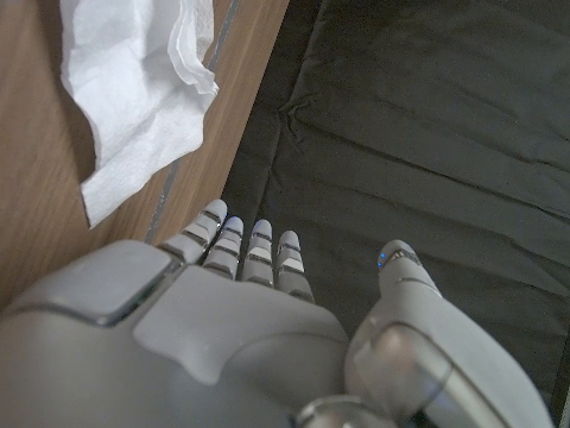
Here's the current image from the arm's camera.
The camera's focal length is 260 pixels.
Operator: Where along the depth axis is the spot at pixel (x=30, y=235), counting from the camera? In centimetres, please. Digits only.
Robot: 13.9
Operator: How far is the spot at pixel (x=292, y=96) from me, looking through this camera? In centimetres, please. Digits only.
Robot: 57.9
Operator: Tell me how far it is between the spot at pixel (x=322, y=52) and the spot at pixel (x=292, y=96). In centimetres, please. Digits only.
Robot: 11.3
Operator: Along the viewing direction, how far away is the spot at pixel (x=59, y=382)? In centimetres, please. Digits only.
Robot: 4.5
Operator: From the camera, how far is the spot at pixel (x=322, y=52)? In centimetres, please. Digits only.
Robot: 59.0
Operator: closest to cam between the spot at pixel (x=55, y=186) and the spot at pixel (x=441, y=225)?
Robot: spot at pixel (x=55, y=186)
Operator: Depth to the spot at pixel (x=533, y=124), please. In centimetres, please. Digits only.
Robot: 61.2
Operator: How distant is the spot at pixel (x=441, y=225) from the spot at pixel (x=59, y=382)? In centimetres, please. Digits only.
Robot: 66.2
